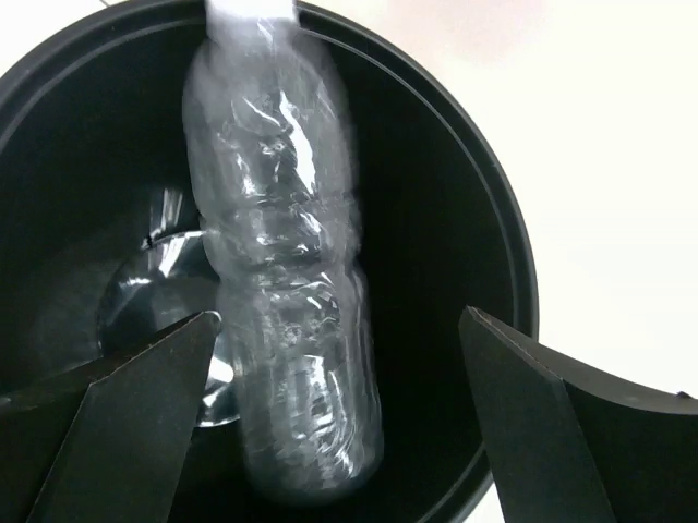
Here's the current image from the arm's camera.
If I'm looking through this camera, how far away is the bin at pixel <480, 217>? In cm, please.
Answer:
23.3 centimeters.
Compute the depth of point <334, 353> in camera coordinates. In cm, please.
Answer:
19.4 centimeters.
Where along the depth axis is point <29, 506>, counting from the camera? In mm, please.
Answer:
67 millimeters.
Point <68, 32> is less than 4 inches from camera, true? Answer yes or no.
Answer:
No.
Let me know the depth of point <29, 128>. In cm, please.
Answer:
14.2 centimeters.
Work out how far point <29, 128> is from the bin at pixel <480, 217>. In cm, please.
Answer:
20.0 centimeters.
